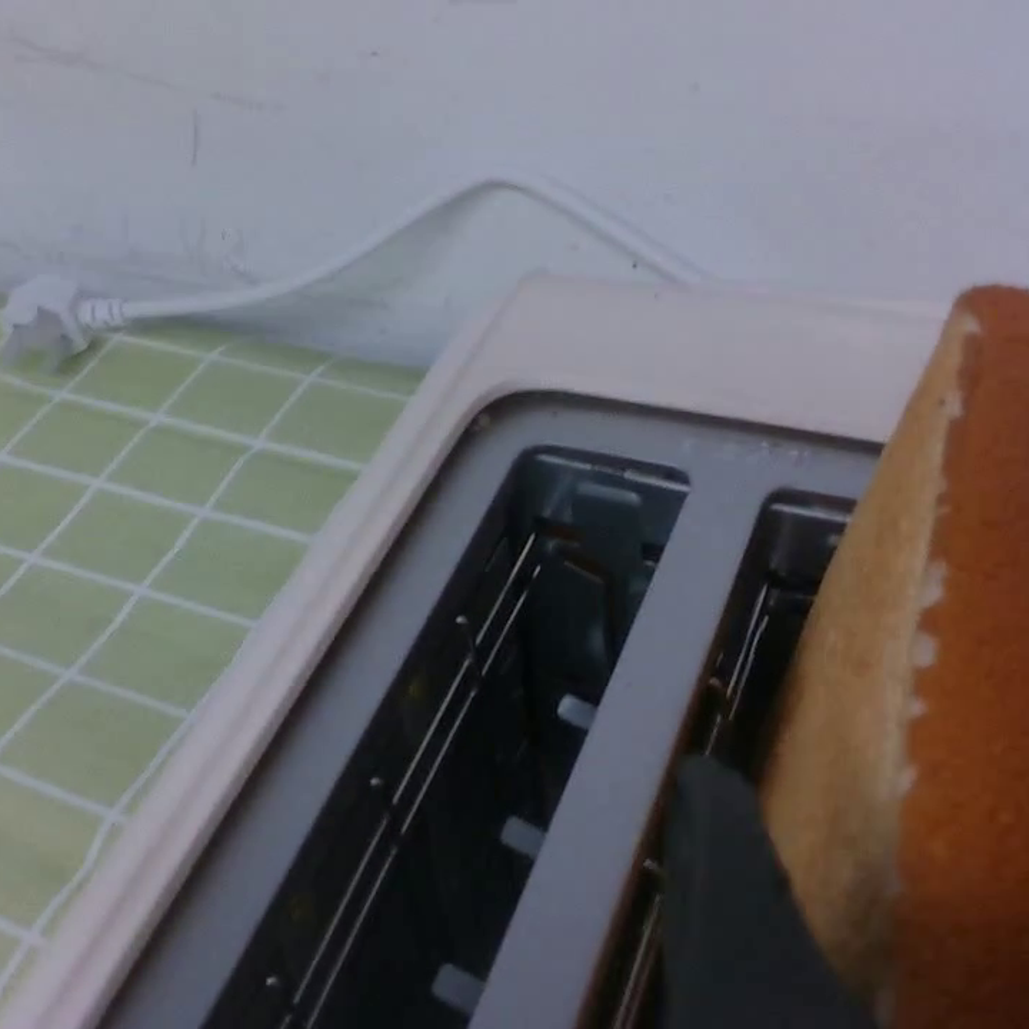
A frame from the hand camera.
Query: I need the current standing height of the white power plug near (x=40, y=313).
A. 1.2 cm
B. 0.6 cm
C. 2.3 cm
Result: C
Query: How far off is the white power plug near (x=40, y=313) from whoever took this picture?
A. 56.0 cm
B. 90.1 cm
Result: A
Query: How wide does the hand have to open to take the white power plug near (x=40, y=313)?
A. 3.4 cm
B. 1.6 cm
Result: A
